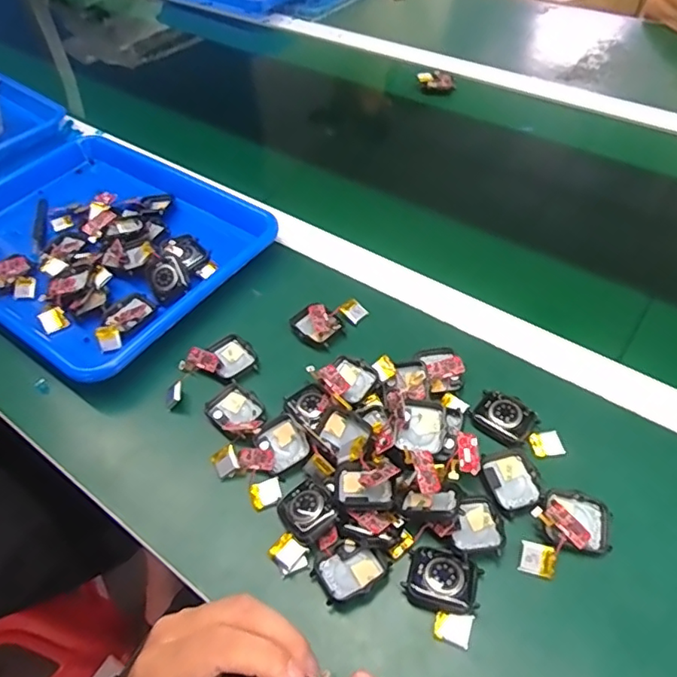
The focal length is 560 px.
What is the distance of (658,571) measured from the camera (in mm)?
365

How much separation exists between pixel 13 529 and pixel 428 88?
754 millimetres

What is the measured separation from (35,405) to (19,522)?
216 millimetres

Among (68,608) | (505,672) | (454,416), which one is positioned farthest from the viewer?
(68,608)

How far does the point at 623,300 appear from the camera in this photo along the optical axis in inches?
20.24

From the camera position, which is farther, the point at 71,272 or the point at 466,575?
the point at 71,272

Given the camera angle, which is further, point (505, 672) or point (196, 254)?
point (196, 254)

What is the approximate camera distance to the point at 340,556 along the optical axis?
0.381 metres

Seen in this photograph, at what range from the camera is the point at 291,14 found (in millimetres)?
957

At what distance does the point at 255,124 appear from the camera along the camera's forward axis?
4.692 feet

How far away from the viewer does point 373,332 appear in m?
0.506

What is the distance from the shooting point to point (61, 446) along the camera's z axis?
0.461m

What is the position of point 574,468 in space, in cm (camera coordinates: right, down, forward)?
(17.4, 9.5, 41.3)

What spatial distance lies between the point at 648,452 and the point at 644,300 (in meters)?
0.160

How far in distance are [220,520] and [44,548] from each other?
1.155ft

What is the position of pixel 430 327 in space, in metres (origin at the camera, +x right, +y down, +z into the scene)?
(0.084, -0.010, 0.510)

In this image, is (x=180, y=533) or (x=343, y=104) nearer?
(x=180, y=533)

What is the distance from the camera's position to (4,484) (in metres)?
0.631

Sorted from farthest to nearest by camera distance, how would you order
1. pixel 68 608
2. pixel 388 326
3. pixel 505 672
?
pixel 68 608, pixel 388 326, pixel 505 672

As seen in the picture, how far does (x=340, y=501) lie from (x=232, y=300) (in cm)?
23.6

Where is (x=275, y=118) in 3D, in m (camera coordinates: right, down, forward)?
(-0.159, -0.554, 1.412)

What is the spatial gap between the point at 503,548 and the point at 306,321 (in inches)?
9.76

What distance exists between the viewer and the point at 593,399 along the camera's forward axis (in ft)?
1.478
